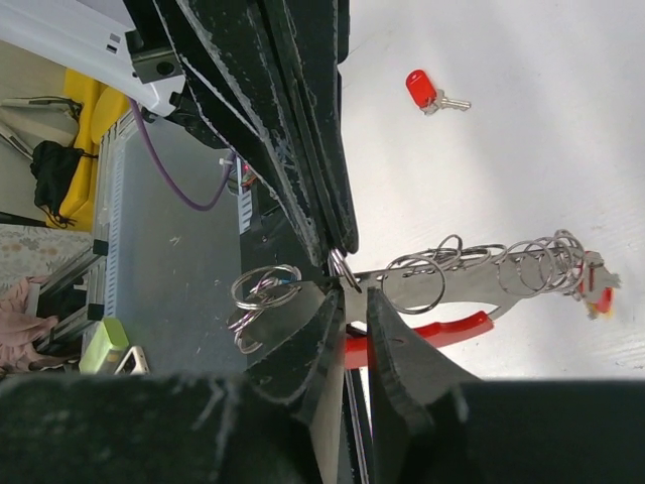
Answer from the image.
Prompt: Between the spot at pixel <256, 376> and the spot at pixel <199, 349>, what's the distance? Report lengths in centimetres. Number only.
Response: 54

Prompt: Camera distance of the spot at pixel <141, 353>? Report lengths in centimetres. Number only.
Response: 67

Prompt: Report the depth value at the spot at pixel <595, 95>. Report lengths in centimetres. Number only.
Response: 32

